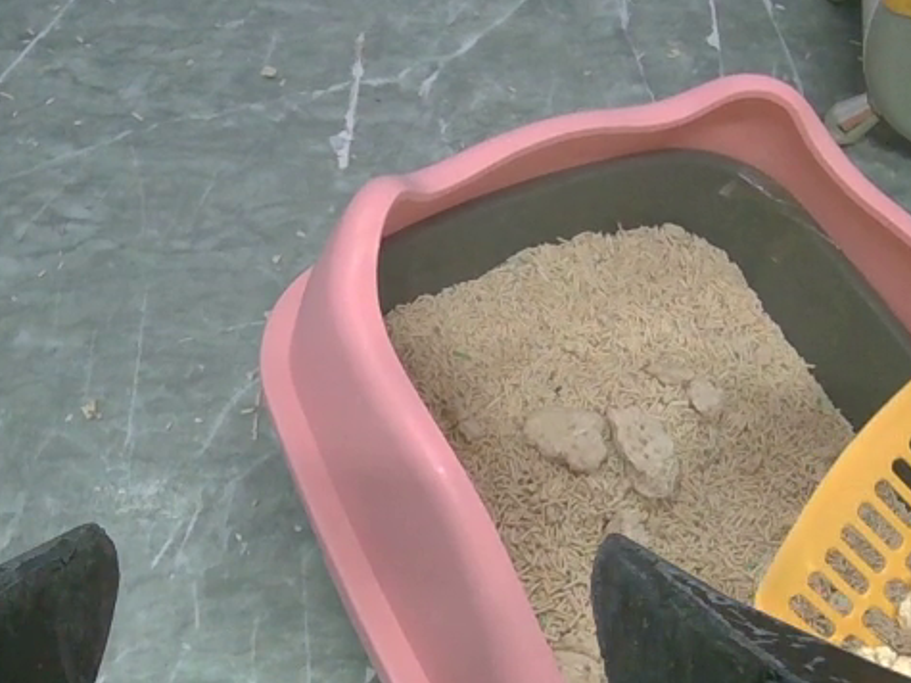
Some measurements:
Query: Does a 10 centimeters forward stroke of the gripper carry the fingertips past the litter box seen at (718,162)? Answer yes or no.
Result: No
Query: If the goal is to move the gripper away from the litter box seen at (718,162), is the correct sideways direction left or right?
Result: Left
